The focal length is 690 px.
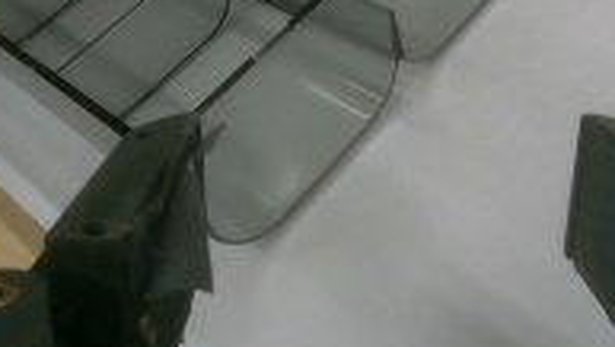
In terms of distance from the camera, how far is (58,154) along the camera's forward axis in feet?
0.624

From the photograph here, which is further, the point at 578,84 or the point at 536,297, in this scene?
the point at 578,84

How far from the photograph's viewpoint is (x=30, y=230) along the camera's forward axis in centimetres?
18.9

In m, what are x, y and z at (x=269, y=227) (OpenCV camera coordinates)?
(-0.008, 0.012, 0.157)

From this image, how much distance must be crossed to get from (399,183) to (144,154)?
0.083 meters

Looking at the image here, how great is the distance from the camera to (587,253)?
0.308 feet

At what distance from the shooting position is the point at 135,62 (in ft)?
0.621

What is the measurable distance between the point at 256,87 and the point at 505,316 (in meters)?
0.065

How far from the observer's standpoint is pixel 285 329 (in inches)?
5.70

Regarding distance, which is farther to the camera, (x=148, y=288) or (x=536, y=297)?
(x=536, y=297)

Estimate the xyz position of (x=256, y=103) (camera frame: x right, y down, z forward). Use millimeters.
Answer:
(-10, -14, 133)

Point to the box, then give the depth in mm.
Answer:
[320, 33], 137 mm

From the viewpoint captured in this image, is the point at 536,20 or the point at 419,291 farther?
the point at 536,20

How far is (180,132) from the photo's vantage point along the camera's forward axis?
0.091 metres

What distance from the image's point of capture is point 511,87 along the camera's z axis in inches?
6.52

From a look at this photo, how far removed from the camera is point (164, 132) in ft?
0.298
